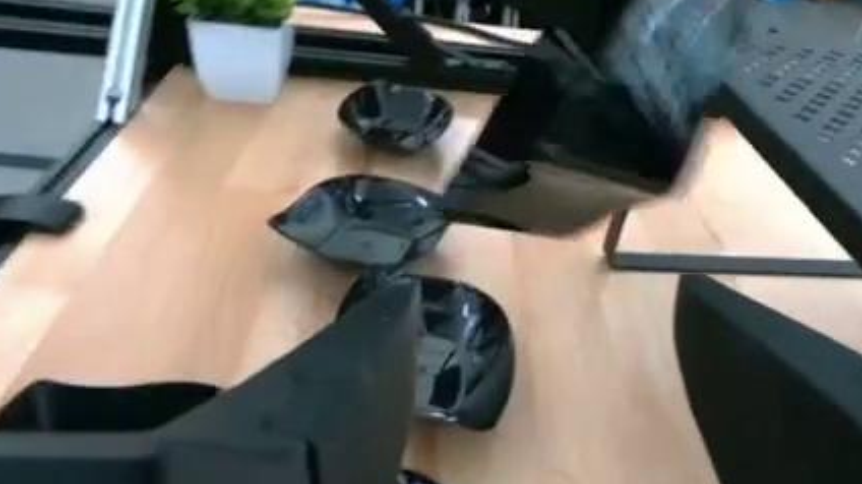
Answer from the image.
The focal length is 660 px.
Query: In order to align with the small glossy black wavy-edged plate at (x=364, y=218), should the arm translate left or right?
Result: left
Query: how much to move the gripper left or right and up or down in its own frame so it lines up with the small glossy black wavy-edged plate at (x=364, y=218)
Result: left: 76 mm, then down: 93 mm
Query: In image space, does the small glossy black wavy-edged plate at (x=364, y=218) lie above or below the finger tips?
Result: above
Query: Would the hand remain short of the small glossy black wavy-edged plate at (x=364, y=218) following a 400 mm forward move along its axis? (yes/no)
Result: no
